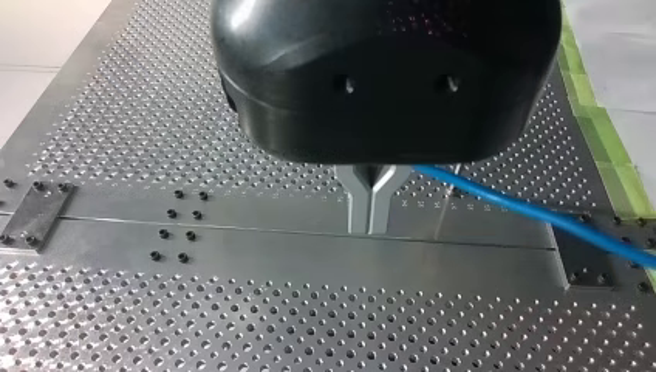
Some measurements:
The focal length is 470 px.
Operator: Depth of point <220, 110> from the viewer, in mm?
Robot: Approximately 683 mm.
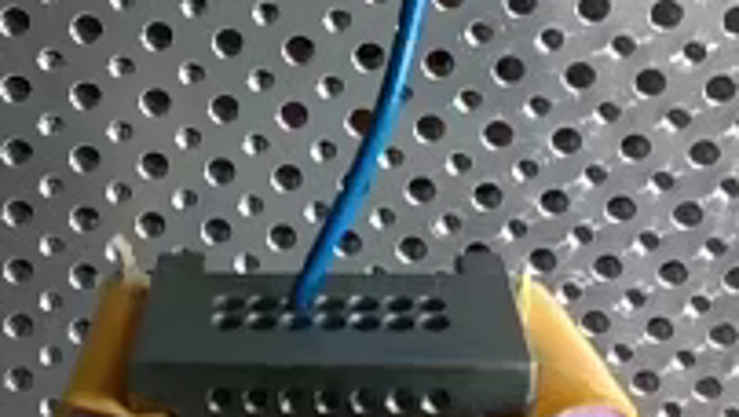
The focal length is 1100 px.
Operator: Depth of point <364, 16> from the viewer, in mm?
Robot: Approximately 305 mm.
